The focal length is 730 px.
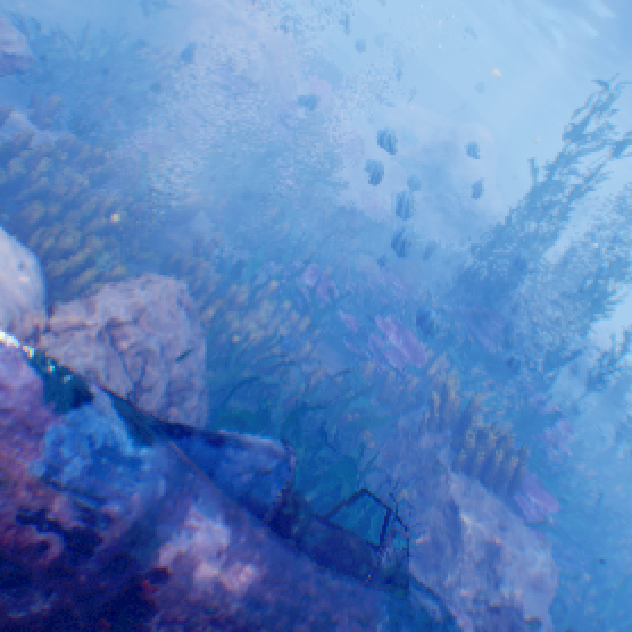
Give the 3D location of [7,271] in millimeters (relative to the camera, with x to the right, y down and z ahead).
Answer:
(-2687, -488, 6872)

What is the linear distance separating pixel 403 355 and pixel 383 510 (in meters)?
3.64

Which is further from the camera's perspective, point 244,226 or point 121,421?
point 244,226

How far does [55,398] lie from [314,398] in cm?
614

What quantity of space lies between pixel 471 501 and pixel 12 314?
604 centimetres

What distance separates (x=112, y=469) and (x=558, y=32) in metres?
40.1

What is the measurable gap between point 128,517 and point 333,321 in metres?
9.13

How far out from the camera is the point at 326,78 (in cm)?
2686

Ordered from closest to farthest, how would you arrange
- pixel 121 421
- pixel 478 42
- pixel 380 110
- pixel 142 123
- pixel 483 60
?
pixel 121 421 → pixel 142 123 → pixel 380 110 → pixel 478 42 → pixel 483 60

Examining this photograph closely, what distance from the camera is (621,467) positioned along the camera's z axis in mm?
18126

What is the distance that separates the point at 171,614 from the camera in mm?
4587

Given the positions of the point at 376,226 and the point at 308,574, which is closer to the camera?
the point at 308,574

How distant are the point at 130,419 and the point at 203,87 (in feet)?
47.5

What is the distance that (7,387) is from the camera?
12.5 feet

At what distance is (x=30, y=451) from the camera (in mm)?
3903

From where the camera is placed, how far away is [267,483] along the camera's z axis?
488cm

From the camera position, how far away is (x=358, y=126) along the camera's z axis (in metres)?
30.9

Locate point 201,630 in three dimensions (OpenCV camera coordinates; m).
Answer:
(-0.60, 1.69, 4.73)

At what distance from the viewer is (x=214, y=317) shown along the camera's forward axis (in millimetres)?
10025

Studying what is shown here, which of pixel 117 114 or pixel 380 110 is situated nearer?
pixel 117 114

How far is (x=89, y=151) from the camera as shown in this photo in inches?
430

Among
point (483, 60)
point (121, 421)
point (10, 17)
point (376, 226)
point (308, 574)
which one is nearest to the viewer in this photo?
point (121, 421)

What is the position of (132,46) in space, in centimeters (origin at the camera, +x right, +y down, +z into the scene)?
(-378, -567, 1476)
